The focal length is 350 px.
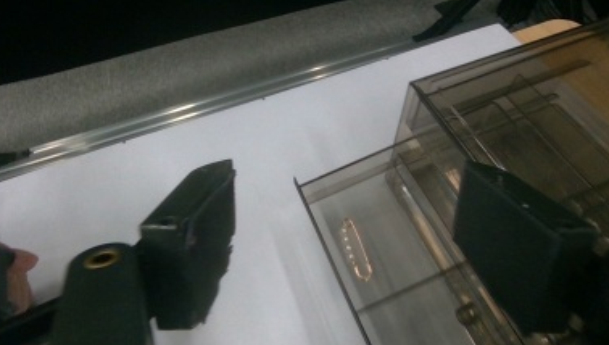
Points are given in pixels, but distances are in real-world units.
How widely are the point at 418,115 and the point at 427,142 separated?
16 millimetres

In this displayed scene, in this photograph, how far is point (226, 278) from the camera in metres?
0.239

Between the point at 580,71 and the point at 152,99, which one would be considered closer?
the point at 580,71

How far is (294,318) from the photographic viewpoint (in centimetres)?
22.4

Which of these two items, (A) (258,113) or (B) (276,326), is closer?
(B) (276,326)

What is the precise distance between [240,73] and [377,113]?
89.3 cm

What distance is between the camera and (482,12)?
1140mm

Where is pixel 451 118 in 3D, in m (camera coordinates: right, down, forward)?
(0.073, -0.027, 0.170)

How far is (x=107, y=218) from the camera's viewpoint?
26.7 cm

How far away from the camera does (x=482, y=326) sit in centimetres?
19.7

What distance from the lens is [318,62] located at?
43.74 inches

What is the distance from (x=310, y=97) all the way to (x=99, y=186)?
19.0 centimetres

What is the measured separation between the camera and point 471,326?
0.674ft

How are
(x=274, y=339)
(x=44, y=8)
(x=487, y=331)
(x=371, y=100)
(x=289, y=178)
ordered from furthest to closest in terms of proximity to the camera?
(x=44, y=8)
(x=371, y=100)
(x=289, y=178)
(x=274, y=339)
(x=487, y=331)

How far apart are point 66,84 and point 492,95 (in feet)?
4.322

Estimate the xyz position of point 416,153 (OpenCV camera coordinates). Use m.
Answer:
(0.064, -0.011, 0.199)

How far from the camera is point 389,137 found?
28.9cm
